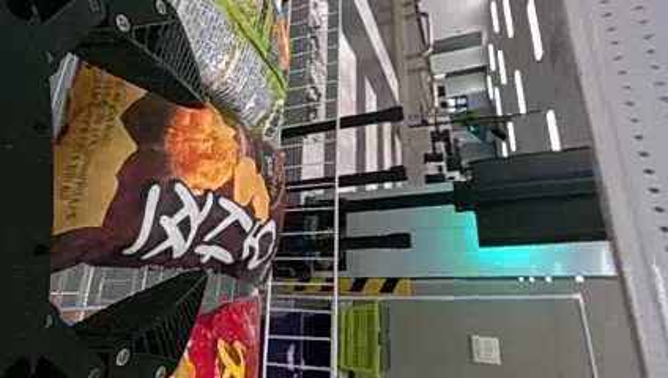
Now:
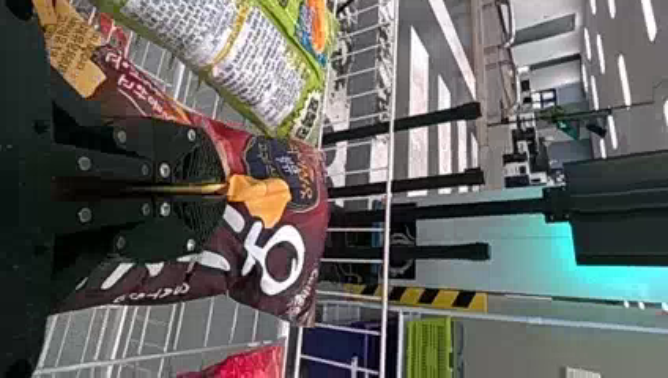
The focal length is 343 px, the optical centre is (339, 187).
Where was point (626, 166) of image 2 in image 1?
[517, 163]
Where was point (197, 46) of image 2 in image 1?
[205, 68]
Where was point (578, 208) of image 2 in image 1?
[481, 199]
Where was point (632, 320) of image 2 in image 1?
[525, 291]
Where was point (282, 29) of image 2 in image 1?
[259, 52]
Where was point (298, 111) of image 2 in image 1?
[268, 114]
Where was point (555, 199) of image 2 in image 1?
[462, 192]
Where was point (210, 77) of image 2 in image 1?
[210, 90]
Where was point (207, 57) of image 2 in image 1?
[211, 76]
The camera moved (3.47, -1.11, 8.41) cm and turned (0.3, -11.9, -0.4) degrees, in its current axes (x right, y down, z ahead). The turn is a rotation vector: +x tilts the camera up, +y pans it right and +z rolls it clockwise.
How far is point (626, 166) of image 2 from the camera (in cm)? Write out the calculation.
Match in image 1: (517, 163)
Lens distortion: small
Without the rotation = (517, 163) rotated by (-0.3, 11.9, 0.4) degrees = (620, 163)
Disparity in x = 620 − 626 = -6 px, too small to triangulate
Estimated depth ≈ 99.6 cm
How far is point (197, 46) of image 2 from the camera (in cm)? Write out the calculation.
Match in image 1: (205, 68)
Lens distortion: small
Without the rotation = (205, 68) rotated by (-0.3, 11.9, 0.4) degrees = (283, 76)
Disparity in x = 283 − 197 = 86 px
Pixels from centre = 283 − 339 = -56 px
Depth = (focal length × move right − pixels from centre × move ahead) / disparity = (343 × 3.47 − (-56) × 8.41) / 86 = (1190.21 − (-470.96)) / 86 = 1661.17 / 86 = 19.3 cm
